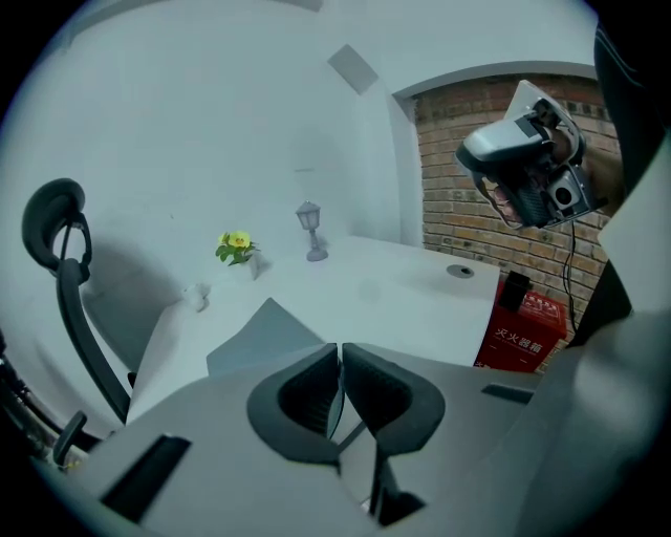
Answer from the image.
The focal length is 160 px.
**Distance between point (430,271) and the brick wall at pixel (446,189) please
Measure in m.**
0.558 meters

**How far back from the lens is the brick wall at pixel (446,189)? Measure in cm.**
62.3 centimeters

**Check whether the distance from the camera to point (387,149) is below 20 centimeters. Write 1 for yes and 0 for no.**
0

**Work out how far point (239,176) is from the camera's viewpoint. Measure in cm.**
41.0 centimeters

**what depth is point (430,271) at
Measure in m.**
0.348 meters

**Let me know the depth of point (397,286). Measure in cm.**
31.7 centimeters

